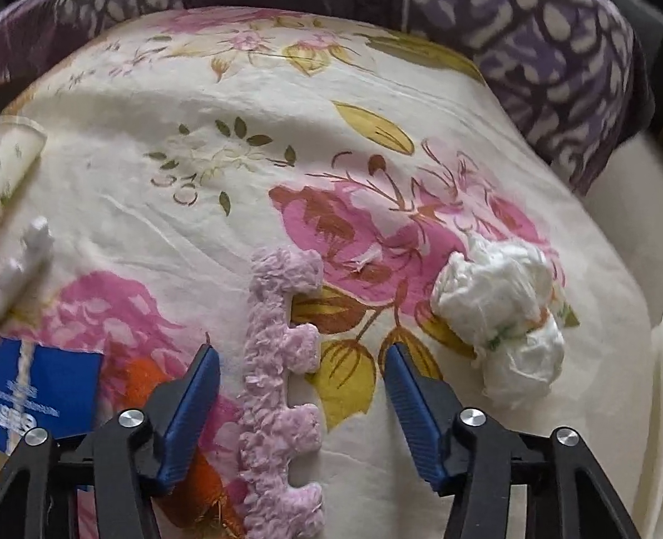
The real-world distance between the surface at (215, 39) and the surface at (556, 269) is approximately 29.2 cm.
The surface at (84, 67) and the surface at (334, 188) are 29.8 cm apart.
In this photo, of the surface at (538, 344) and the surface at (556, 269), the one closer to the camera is the surface at (538, 344).
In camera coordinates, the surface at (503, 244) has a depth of 11.0 cm.
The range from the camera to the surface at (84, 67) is 22.7 cm.
